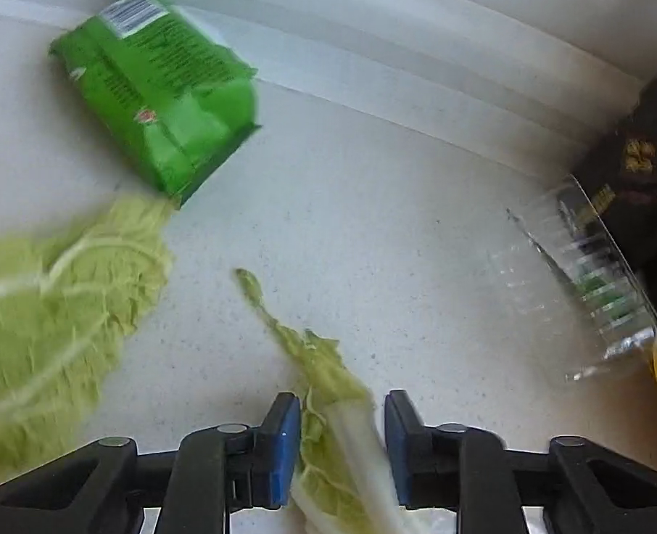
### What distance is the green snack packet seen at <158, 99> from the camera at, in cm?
18 cm

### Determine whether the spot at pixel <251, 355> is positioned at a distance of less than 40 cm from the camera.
Yes

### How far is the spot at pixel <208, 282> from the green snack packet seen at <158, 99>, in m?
0.07 m

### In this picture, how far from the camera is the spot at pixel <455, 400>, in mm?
183 mm

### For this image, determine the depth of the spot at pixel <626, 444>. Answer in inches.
7 in

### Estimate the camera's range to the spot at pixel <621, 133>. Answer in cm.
19 cm

